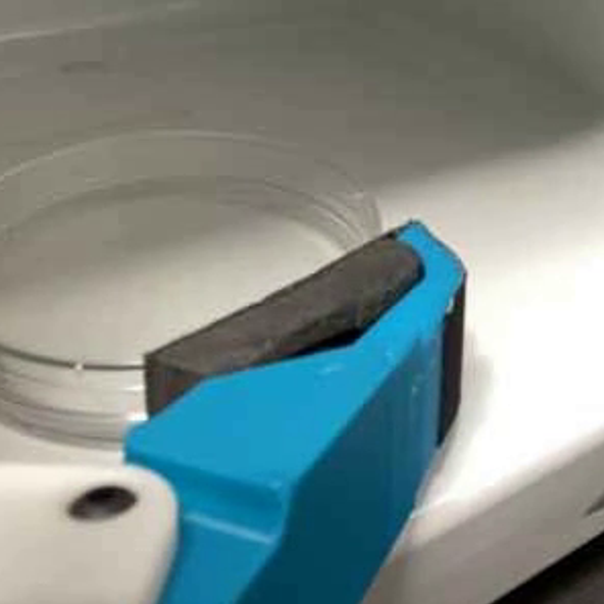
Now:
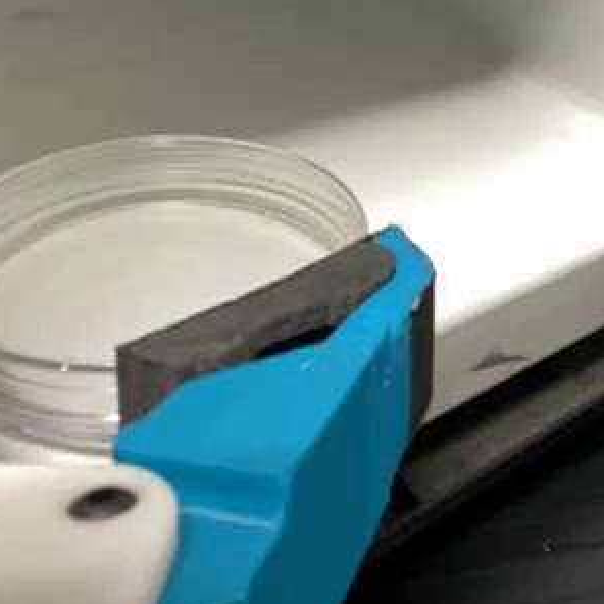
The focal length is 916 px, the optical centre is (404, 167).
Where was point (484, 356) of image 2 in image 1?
[602, 493]
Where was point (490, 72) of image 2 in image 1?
[587, 128]
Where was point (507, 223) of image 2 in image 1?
out of view
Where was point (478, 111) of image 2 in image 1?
[577, 175]
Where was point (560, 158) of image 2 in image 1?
out of view
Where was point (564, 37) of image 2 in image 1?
out of view
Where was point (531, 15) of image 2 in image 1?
out of view
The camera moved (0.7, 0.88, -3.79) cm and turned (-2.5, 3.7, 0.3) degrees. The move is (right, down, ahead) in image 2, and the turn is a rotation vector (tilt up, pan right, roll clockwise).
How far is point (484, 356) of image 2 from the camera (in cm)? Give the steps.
In image 1: (602, 493)
Lens distortion: small
With the camera's turn undone = (602, 493) rotated by (2.5, -3.7, -0.3) degrees = (540, 444)
Parallax in y = 444 - 356 = 88 px
Pixels from centre = 444 - 167 = 277 px
Depth = (focal length × move down - pixels from centre × move ahead) / parallax = (916 × 0.88 - 277 × (-3.79)) / 88 = (806.08 - (-1049.83)) / 88 = 1855.91 / 88 = 21.1 cm
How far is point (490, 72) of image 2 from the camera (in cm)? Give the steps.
In image 1: (587, 128)
Lens distortion: small
With the camera's turn undone = (587, 128) rotated by (2.5, -3.7, -0.3) degrees = (526, 88)
Parallax in x = 526 - 490 = 36 px
Pixels from centre = 526 - 404 = 122 px
Depth = (focal length × move right - pixels from centre × move ahead) / parallax = (916 × 0.7 - 122 × (-3.79)) / 36 = (641.2 - (-462.38)) / 36 = 1103.58 / 36 = 30.7 cm
